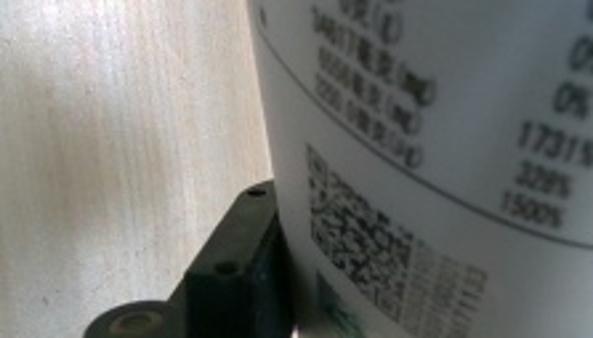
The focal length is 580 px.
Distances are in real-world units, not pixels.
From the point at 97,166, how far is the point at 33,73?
2.7cm

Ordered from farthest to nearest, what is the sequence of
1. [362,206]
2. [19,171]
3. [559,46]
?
[19,171] → [362,206] → [559,46]

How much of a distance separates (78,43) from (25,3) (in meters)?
0.01

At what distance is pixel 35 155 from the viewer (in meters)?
0.15

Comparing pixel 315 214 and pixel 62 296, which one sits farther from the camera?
pixel 62 296

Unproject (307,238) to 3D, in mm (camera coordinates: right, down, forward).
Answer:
(2, 9, 73)

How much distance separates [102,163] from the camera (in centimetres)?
16.0

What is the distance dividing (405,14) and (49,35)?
125 mm

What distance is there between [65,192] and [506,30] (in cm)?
13.5

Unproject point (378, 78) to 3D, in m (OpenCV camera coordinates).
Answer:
(0.007, -0.008, 0.050)

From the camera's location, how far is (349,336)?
0.246 ft

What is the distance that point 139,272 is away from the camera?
16.8 centimetres

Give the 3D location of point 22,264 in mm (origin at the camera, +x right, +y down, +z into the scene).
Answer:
(-63, 23, 147)

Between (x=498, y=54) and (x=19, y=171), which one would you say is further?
(x=19, y=171)

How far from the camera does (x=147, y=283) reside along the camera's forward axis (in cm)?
17.0

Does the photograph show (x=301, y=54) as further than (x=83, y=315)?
No

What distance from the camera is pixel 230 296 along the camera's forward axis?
0.07 metres

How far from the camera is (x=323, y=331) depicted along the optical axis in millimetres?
81

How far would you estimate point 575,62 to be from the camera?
3.9cm

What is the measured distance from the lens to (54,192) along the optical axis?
0.497ft

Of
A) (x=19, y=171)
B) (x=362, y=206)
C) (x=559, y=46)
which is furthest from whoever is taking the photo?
(x=19, y=171)
